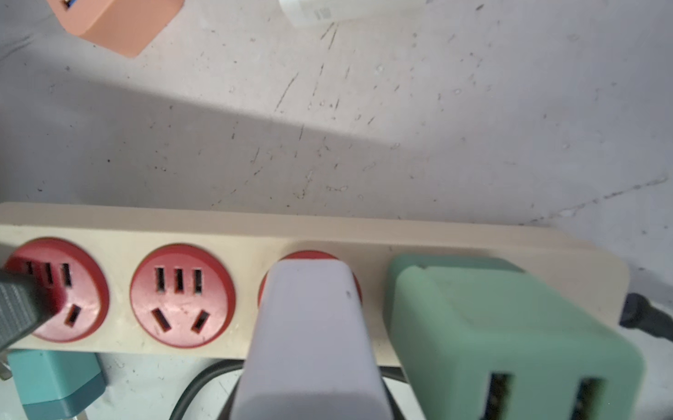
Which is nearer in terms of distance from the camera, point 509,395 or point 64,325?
point 509,395

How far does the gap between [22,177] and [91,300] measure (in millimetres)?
149

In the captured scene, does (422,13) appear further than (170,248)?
Yes

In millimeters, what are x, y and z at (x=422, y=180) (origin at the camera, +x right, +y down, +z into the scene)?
(39, -13, 148)

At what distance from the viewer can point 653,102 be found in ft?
0.438

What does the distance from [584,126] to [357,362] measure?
5.32 inches

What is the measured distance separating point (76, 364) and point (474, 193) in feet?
0.813

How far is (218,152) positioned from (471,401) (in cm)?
14.4

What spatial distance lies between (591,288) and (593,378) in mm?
58

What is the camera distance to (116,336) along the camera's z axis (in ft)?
0.347

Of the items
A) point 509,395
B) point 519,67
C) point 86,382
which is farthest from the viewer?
point 86,382

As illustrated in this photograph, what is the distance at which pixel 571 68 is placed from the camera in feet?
0.442

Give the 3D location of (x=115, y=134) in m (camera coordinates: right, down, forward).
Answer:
(-0.126, -0.040, 0.165)

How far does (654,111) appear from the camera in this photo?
0.134 m

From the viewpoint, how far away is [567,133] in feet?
0.455

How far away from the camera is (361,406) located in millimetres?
60

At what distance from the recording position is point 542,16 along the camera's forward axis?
0.133 m

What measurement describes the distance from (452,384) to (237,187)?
12.8 centimetres

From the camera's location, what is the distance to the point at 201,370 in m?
0.183

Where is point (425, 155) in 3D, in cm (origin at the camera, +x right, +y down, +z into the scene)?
(4.0, -2.3, 14.6)

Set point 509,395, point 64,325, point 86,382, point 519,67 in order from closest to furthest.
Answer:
1. point 509,395
2. point 64,325
3. point 519,67
4. point 86,382

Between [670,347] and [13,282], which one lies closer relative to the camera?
[13,282]

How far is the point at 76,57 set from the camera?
0.526 ft
